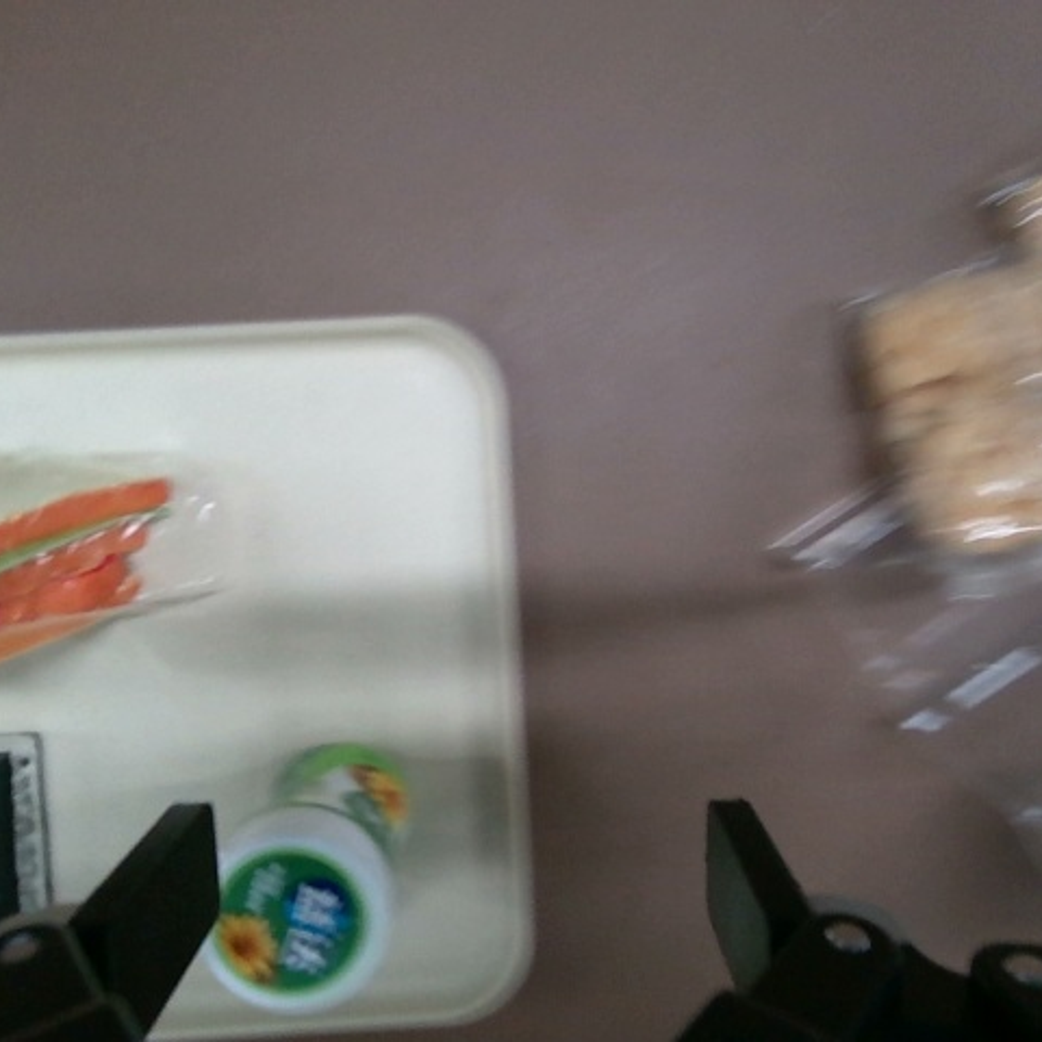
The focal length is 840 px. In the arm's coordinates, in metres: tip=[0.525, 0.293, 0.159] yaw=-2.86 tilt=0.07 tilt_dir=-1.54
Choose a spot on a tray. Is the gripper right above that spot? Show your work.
Tray: at (346, 439)
Spot straight below the gripper: (491, 635)
Gap right in the picture ≈ -0.052 m
Gap up in the picture ≈ 0.074 m
Picture right, in the arm's axes = (cos(yaw), sin(yaw)) = (cos(-2.86), sin(-2.86)) = (-0.961, -0.278)
Picture up, in the arm's axes = (-sin(yaw), cos(yaw)) = (0.278, -0.961)
Move = gap right × picture right + gap up × picture up = -0.052 × (-0.961, -0.278) + 0.074 × (0.278, -0.961) = (0.071, -0.057) m
Goal = tip + move = (0.525, 0.293) + (0.071, -0.057) = (0.596, 0.236) m
Length of the move = √(0.071² + (-0.057)²) = 0.091 m
Lined up (within 0.02 m)? 0.091 ≥ 0.02, so no
